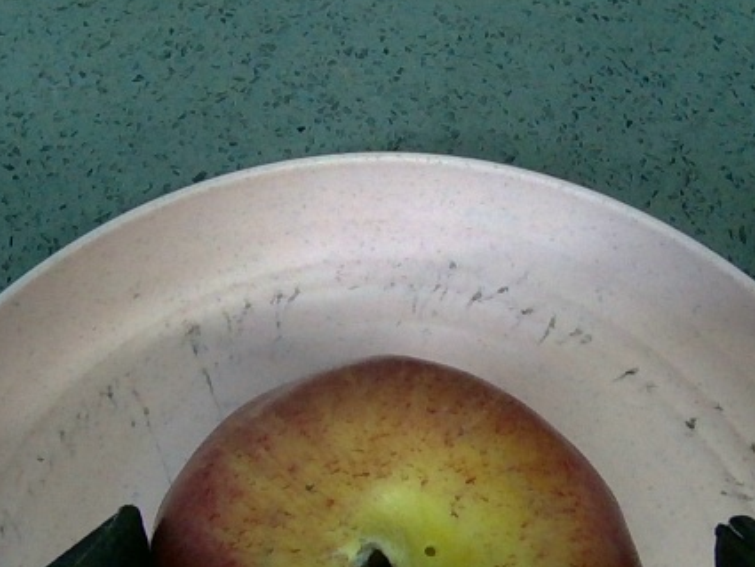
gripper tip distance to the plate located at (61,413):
9.4 cm
